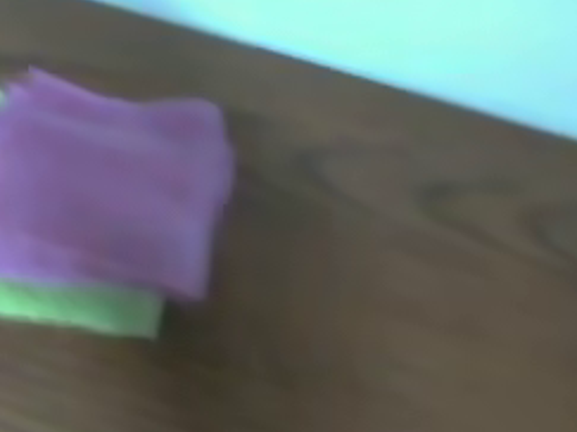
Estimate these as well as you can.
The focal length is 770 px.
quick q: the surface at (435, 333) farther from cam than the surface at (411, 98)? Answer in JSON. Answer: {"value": false}
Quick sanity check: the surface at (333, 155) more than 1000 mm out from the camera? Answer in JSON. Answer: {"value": false}
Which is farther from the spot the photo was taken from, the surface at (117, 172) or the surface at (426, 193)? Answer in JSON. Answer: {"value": "surface at (426, 193)"}
